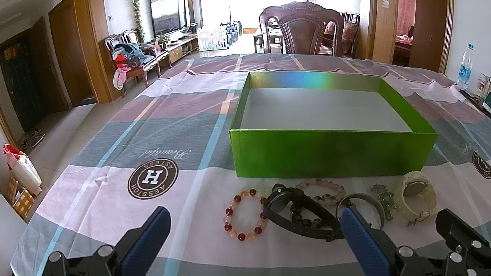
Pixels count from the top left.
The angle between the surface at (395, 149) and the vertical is 1°.
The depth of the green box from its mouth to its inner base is 6.8 centimeters.
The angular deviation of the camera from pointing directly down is 54°.
